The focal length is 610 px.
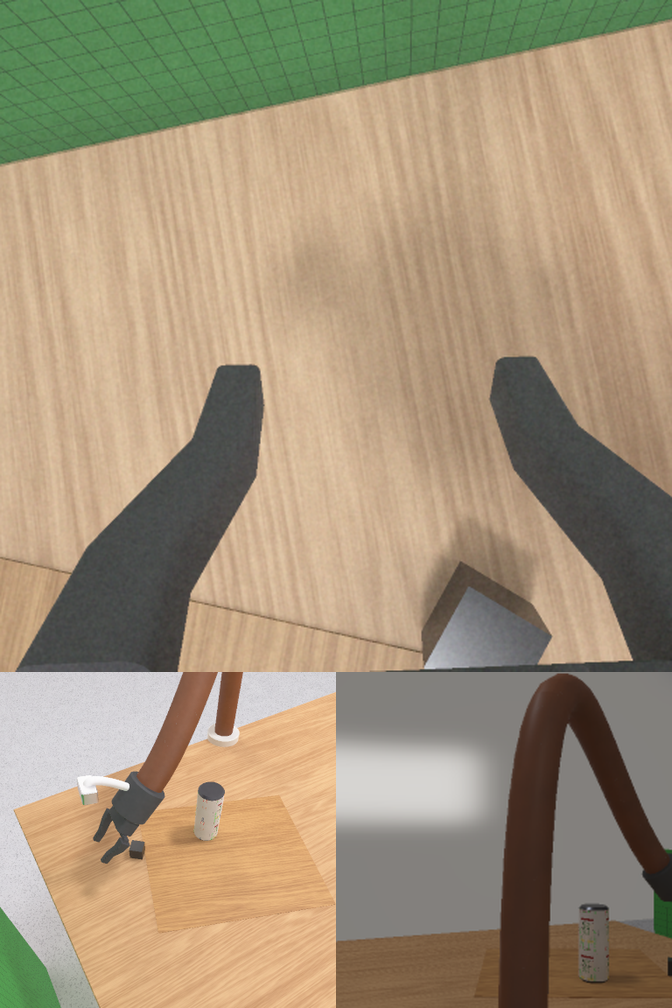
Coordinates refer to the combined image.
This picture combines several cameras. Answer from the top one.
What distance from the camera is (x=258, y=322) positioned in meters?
0.226

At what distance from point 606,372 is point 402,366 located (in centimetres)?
7.1

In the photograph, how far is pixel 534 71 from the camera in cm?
22.3

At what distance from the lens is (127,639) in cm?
7.9

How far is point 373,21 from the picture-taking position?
0.450 metres

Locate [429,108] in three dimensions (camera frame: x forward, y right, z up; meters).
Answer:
(0.226, 0.035, 0.084)

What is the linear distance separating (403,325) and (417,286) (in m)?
0.015

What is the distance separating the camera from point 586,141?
21.9 centimetres

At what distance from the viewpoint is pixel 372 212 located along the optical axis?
0.225 meters

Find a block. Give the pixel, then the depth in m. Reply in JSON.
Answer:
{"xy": [482, 626], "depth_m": 0.180}

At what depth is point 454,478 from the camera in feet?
0.699

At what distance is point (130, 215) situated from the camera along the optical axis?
235 mm

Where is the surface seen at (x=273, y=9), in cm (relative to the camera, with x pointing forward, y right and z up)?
(41.7, -4.2, 22.3)
